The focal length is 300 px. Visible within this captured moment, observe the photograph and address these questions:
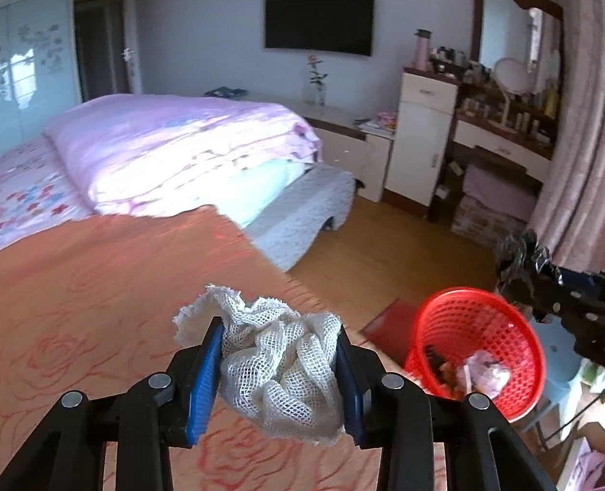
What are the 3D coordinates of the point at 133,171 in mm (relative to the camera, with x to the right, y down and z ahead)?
(-408, -185, 631)

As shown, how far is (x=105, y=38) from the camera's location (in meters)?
2.366

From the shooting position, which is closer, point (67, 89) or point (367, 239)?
point (367, 239)

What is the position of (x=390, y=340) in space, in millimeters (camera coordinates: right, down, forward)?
(165, 173, 515)

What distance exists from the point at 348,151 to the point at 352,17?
37.37 inches

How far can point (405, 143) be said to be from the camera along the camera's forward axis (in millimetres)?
1441

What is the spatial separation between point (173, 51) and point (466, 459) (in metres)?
3.800

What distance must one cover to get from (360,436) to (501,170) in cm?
170.7

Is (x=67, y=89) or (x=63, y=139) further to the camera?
(x=67, y=89)

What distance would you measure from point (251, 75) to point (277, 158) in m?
1.760

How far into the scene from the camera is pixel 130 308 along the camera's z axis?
0.828 ft

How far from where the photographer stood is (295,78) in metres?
2.056

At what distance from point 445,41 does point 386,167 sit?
0.906 meters

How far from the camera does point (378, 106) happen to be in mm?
1788

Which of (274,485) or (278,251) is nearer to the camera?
(274,485)

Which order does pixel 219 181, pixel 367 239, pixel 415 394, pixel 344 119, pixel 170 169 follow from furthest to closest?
pixel 344 119 > pixel 367 239 > pixel 219 181 > pixel 170 169 > pixel 415 394

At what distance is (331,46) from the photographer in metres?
1.708

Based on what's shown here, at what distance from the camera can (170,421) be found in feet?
0.195

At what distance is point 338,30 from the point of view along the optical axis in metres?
1.610

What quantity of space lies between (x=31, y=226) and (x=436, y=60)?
1.882 meters

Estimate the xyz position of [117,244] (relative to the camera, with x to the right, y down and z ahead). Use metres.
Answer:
(-0.236, -0.002, 0.330)

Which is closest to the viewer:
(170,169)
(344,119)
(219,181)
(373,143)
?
(170,169)

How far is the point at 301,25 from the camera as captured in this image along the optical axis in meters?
1.725
